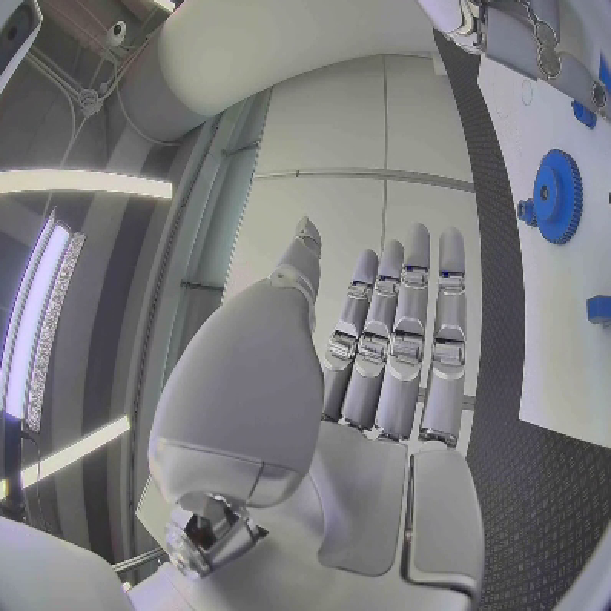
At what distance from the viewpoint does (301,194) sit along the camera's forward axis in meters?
0.835

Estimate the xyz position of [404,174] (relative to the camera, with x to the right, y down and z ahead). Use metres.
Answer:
(0.385, -0.402, 0.699)

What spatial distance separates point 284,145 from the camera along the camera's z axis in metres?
0.908

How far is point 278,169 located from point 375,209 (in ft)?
1.567

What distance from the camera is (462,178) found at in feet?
2.025

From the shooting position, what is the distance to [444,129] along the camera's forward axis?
25.77 inches

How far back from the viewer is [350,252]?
73.4cm

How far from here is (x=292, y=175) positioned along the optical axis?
0.864 m

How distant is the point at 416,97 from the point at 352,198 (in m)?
0.570

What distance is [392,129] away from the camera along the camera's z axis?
735 millimetres

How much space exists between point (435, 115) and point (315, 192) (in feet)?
2.056

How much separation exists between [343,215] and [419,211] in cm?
28.8

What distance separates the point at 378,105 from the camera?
770 mm

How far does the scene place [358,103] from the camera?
0.809 m

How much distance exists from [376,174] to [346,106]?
1.245 ft

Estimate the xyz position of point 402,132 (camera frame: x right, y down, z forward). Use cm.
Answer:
(41.7, -58.0, 71.7)

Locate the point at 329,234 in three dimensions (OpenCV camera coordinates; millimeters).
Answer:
(90, -215, 770)

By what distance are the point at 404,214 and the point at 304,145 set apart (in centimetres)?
52.5
